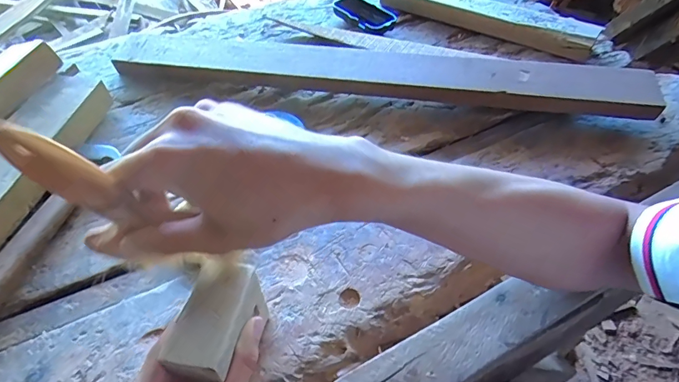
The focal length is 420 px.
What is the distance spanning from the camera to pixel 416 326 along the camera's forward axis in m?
0.379

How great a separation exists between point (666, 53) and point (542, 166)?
3.170ft

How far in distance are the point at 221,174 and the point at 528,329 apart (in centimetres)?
28.7

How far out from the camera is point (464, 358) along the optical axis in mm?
336

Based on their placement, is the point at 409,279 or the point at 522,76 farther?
the point at 522,76

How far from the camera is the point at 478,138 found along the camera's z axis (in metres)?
0.523

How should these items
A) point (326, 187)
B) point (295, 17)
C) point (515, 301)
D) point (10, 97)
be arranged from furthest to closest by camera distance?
point (295, 17), point (10, 97), point (515, 301), point (326, 187)

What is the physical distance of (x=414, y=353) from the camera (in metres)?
0.337

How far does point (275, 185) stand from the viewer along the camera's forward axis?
21.9cm

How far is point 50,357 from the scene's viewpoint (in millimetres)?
352

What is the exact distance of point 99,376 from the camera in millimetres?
340

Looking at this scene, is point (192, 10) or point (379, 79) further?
point (192, 10)

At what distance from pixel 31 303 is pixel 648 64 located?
1.472 metres

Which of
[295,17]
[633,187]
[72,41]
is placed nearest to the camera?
[633,187]

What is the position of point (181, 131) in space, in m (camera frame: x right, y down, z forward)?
(-0.080, -0.030, 0.211)

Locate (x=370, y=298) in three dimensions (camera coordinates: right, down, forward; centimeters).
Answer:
(2.8, 9.8, 37.7)

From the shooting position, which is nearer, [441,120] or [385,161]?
[385,161]

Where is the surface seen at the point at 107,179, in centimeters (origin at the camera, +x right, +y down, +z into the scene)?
(-10.9, -0.6, 19.6)

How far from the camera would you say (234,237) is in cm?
22.7

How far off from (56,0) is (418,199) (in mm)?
1702

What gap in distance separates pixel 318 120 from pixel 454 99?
175 mm

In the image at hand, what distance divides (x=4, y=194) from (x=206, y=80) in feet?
0.914

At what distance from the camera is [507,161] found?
0.483 meters
